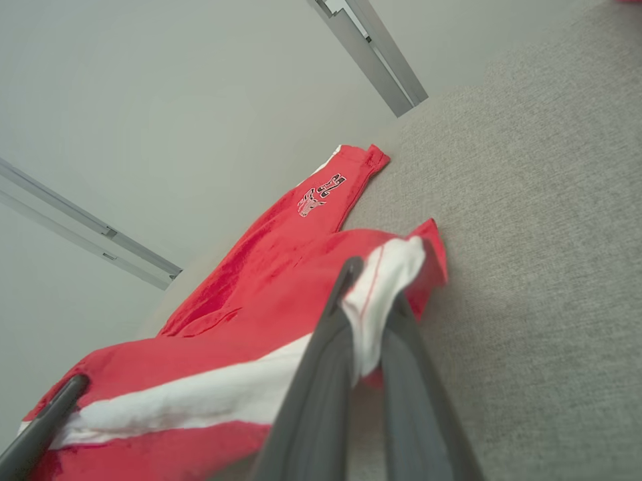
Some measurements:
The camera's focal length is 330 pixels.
Q1. Is the gap between the camera and the point at (77, 274) smaller than 200 cm?
A1. yep

Q2. is the point at (162, 196) behind the point at (66, 40) depth-wise
A2. yep

Q3. dist the point at (66, 40) to the point at (513, 260), in centimetres?
A3. 91.6

Q4. How far does the point at (477, 148) lie from the point of view of this shot, in centimetres?
A4. 22.0

